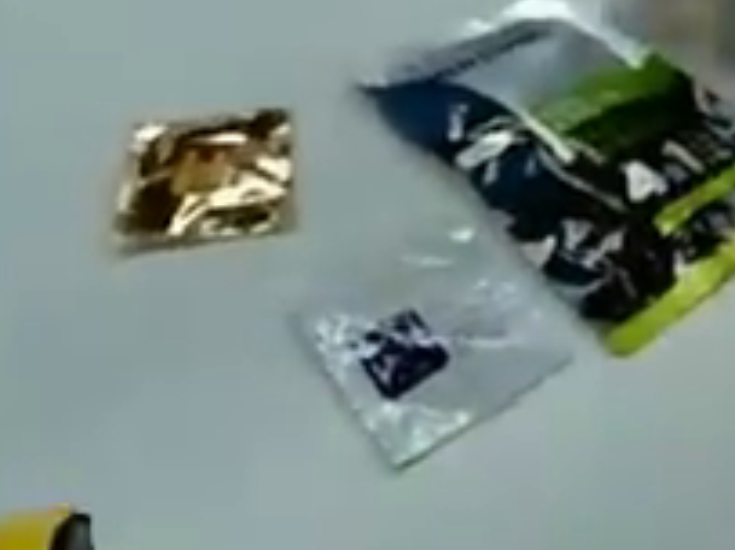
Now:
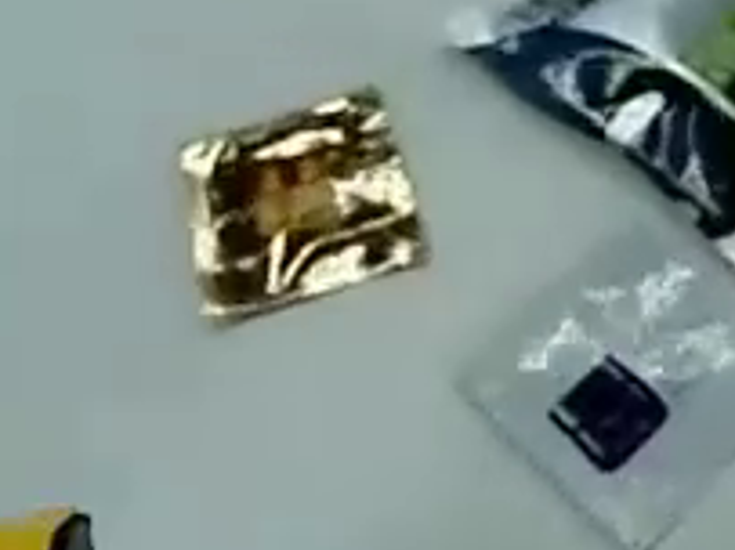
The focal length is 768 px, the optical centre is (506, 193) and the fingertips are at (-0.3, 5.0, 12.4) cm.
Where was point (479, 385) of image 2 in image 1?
[306, 321]
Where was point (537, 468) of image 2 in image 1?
[335, 388]
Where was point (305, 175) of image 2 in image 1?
[216, 158]
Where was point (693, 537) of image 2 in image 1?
[453, 461]
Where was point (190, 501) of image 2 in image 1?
[62, 377]
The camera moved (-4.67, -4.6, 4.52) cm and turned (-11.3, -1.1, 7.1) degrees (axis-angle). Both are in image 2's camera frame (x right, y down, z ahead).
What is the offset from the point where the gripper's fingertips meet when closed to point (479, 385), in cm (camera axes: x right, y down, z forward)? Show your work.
In image 1: (306, 321)
Lens distortion: small
Without the rotation = (306, 321) rotated by (11.3, 1.1, -7.1) degrees = (332, 191)
Shift in y = 191 - 385 = -194 px
Pixels from centre = 191 - 193 = -2 px
Depth = (focal length * move down - pixels from centre * move ahead) / shift = (768 * (-4.6) - (-2) * 4.52) / (-194) = (-3532.8 - (-9.04)) / (-194) = -3523.76 / (-194) = 18.2 cm
Right of the camera = (x - centre x) * depth / focal length = (479 - 506) * 18.2 / 768 = -0.6 cm
Down from the camera = (y - centre y) * depth / focal length = (385 - 193) * 18.2 / 768 = 4.5 cm
Offset = (right, down, depth) - fingertips = (-0.6, 4.5, 18.2) - (-0.3, 5.0, 12.4) = (-0.3, -0.5, 5.8) cm
Between the fingers? no
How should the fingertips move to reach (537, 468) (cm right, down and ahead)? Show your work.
In image 1: (335, 388)
Lens distortion: small
Without the rotation = (335, 388) rotated by (11.3, 1.1, -7.1) degrees = (371, 250)
Shift in y = 250 - 468 = -218 px
Pixels from centre = 250 - 193 = 57 px
Depth = (focal length * move down - pixels from centre * move ahead) / shift = (768 * (-4.6) - 57 * 4.52) / (-218) = (-3532.8 - 257.64) / (-218) = -3790.44 / (-218) = 17.4 cm
Right of the camera ≈ 0.7 cm
Down from the camera ≈ 6.5 cm
Offset = (right, down, depth) - fingertips = (0.7, 6.5, 17.4) - (-0.3, 5.0, 12.4) = (1.0, 1.5, 5.0) cm
Between the fingers? no
